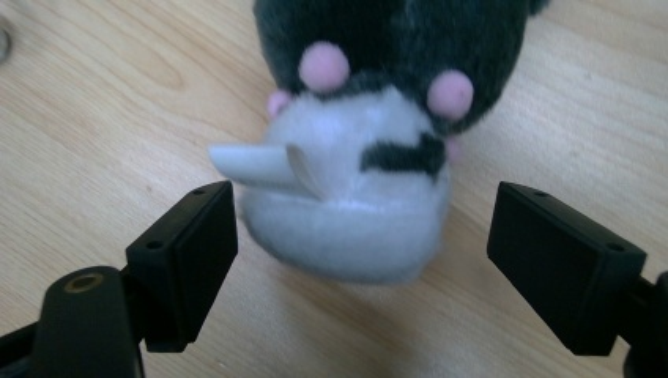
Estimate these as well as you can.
How much farther away does pixel x=118, y=120 sit than the plush toy at x=359, y=148? Roughly is fine. Tell me briefly. Pixel x=118, y=120 sits 0.05 m further back.
How much farther away does pixel x=249, y=270 sit than pixel x=166, y=295? Roughly is fine. Tell me briefly. Pixel x=249, y=270 sits 0.06 m further back.
Which one is closer up, pixel x=604, y=166 or pixel x=588, y=331? Tell me briefly. Pixel x=588, y=331 is nearer the lens.
